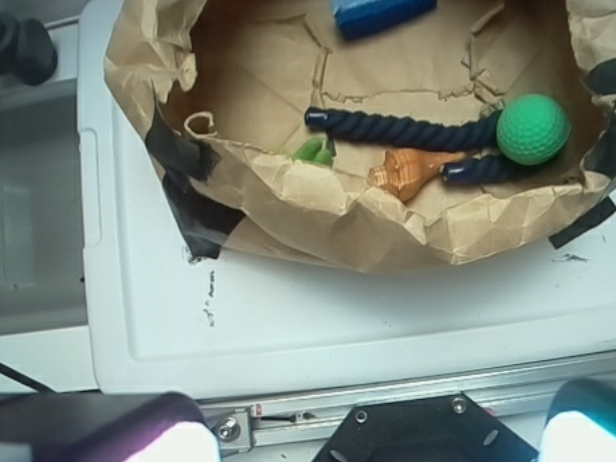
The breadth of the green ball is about 0.039 meters.
